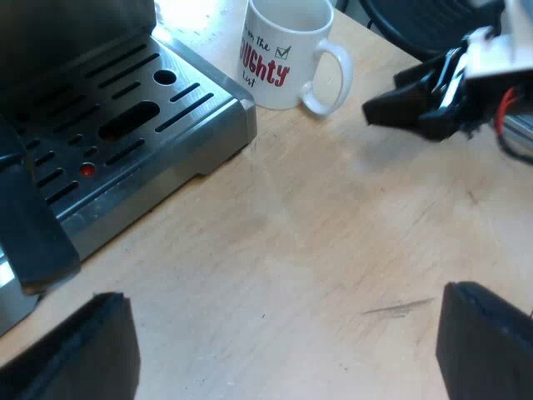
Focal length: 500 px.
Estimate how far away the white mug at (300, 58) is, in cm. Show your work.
True size ≈ 10.7 cm
Endpoints: (240, 58), (350, 58)
Size in the image = 350 - 240 = 110 px
Distance from the camera = focal length · true size / size in the image = 500 · 10.7 / 110 = 48.6 cm
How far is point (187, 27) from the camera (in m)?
0.564
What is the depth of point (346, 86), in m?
0.469
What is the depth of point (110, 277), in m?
0.375
